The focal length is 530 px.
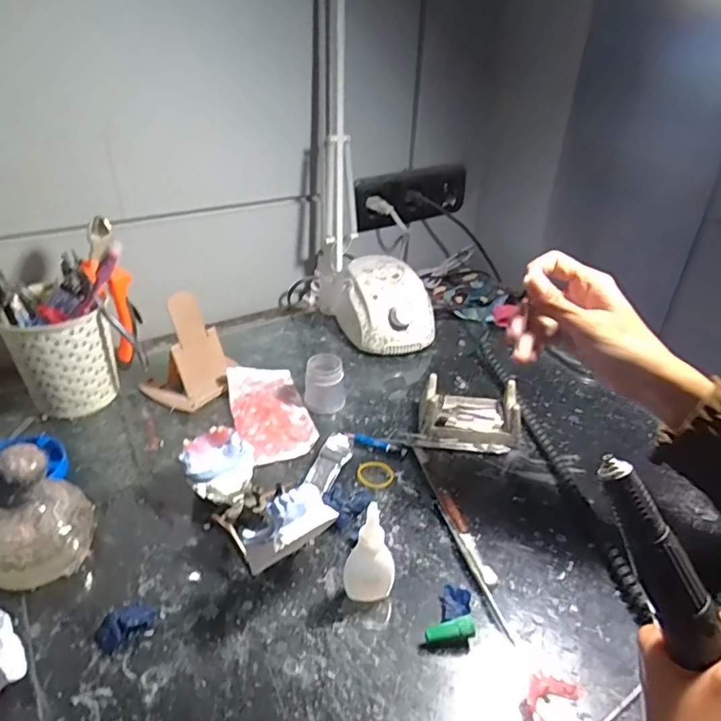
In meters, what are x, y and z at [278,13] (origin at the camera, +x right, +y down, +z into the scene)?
(-0.099, -0.419, 0.644)

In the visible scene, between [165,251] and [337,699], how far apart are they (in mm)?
564

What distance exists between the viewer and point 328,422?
0.56 meters

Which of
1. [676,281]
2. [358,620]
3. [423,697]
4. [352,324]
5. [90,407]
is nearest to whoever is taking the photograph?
[423,697]

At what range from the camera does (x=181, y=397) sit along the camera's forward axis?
22.35 inches

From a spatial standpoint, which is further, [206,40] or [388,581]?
[206,40]

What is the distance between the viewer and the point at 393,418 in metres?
0.56

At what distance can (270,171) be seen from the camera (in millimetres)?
761

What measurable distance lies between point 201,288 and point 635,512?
2.073ft

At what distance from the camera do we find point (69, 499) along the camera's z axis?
0.40m

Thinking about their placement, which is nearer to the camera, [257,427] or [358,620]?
[358,620]

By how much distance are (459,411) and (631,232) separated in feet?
1.10

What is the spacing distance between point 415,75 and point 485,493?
592 mm

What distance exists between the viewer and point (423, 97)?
788 mm

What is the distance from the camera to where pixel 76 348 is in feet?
1.66

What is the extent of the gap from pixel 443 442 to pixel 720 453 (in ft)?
0.75

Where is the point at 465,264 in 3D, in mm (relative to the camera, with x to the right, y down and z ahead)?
(178, -163, 907)

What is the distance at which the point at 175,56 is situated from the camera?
0.71 m

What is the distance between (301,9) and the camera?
62.7 centimetres

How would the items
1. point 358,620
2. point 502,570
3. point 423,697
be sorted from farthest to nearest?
point 502,570, point 358,620, point 423,697

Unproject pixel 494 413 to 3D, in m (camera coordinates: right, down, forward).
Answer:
(0.139, 0.055, 0.553)

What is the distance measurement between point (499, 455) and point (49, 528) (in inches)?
14.98

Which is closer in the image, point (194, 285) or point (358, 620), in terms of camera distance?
point (358, 620)
